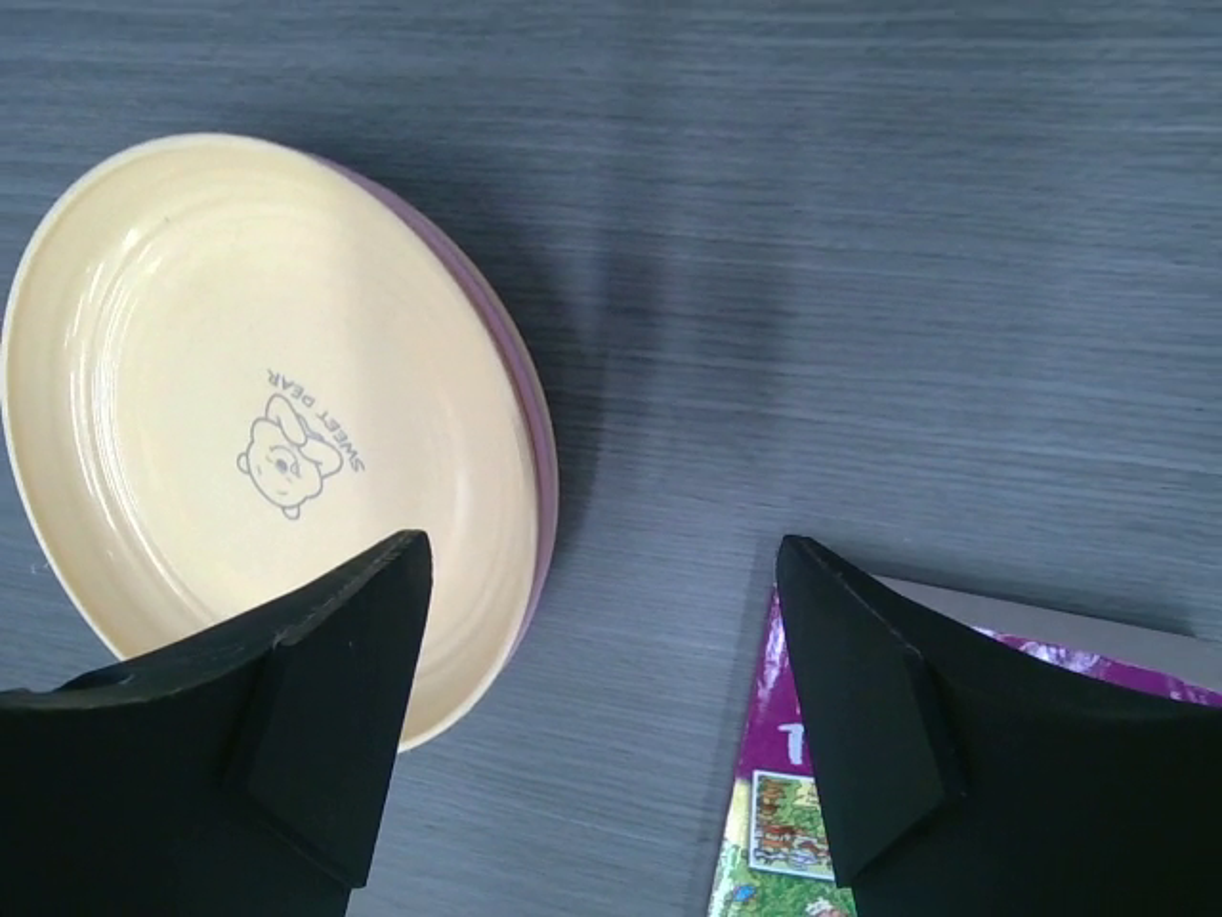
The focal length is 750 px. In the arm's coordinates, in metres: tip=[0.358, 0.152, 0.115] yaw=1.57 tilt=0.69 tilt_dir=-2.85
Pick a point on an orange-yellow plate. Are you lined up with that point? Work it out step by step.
Orange-yellow plate: at (268, 421)
Where the gripper would land, going straight down: (675, 450)
Offset right in the image ~ -0.138 m
Offset up in the image ~ 0.006 m
Image right, in the arm's axes = (cos(yaw), sin(yaw)) = (cos(1.57), sin(1.57)) = (0.001, 1.000)
Image up, in the arm's axes = (-sin(yaw), cos(yaw)) = (-1.000, 0.001)
Move = offset right * image right + offset up * image up = -0.138 * (0.001, 1.000) + 0.006 * (-1.000, 0.001) = (-0.006, -0.138) m
Target = tip + move = (0.358, 0.152) + (-0.006, -0.138) = (0.352, 0.014) m
Distance to move = sqrt((-0.006)**2 + (-0.138)**2) = 0.138 m
Lined up (within 0.02 m)? 0.138 >= 0.02, so no
